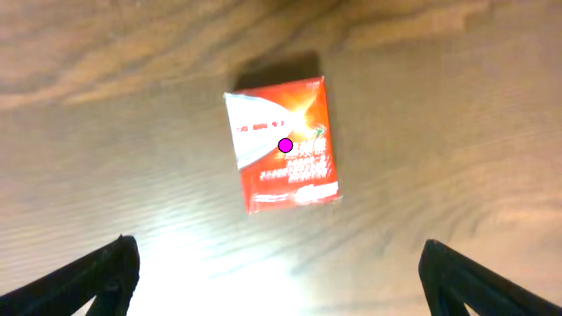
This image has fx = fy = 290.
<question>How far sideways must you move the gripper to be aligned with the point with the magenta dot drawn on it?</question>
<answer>0.4 centimeters to the right</answer>
